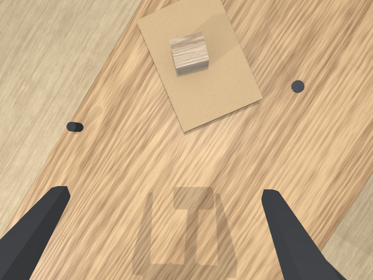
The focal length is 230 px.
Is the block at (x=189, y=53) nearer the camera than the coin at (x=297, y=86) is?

yes

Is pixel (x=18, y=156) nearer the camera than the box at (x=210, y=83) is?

no

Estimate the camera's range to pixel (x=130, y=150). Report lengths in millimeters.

430 mm

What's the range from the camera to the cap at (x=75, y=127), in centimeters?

40.8 cm

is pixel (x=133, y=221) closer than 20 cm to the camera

no

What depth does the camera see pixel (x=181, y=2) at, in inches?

15.4 in

